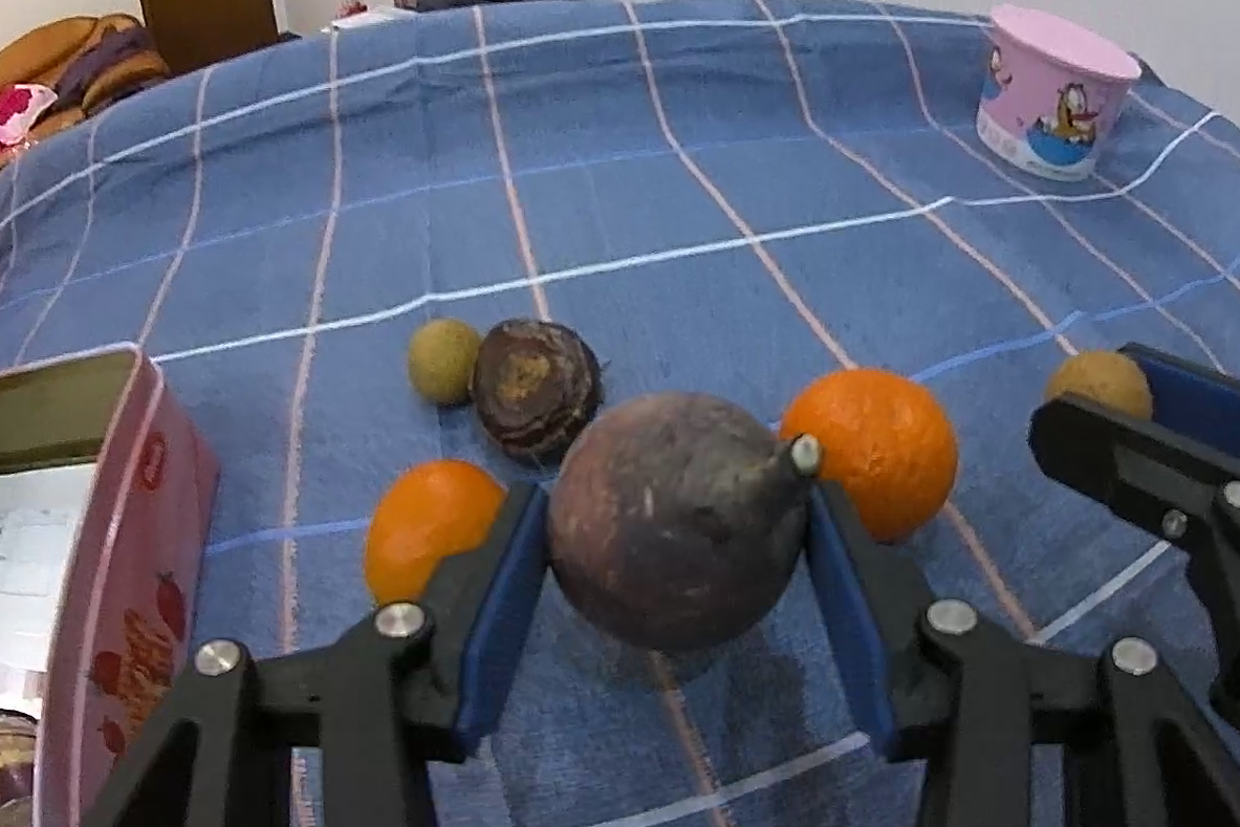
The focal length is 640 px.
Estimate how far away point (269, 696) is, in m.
0.061
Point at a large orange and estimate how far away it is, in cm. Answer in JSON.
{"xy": [877, 449], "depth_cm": 14.0}
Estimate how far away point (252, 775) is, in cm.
4.9
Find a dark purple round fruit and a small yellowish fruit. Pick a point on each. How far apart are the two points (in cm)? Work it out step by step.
Dark purple round fruit: pixel (679, 535), depth ~ 9.6 cm
Small yellowish fruit: pixel (443, 358), depth ~ 17.7 cm
Gap across the image ~ 7.2 cm
Depth gap = 17.7 - 9.6 = 8.1 cm
Total distance = sqrt(gap across the image**2 + depth gap**2) = sqrt(7.2**2 + 8.1**2) = 10.8 cm
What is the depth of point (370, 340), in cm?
20.7
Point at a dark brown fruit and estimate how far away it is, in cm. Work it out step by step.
Location: (535, 387)
Edge pixels: (490, 439), (572, 330)
Span in pixels = sqrt((572 - 490)**2 + (439 - 330)**2) = 136 px
Actual span ~ 3.7 cm
Distance = focal length * actual span / span in pixels = 640 * 3.7 / 136 = 17.4 cm
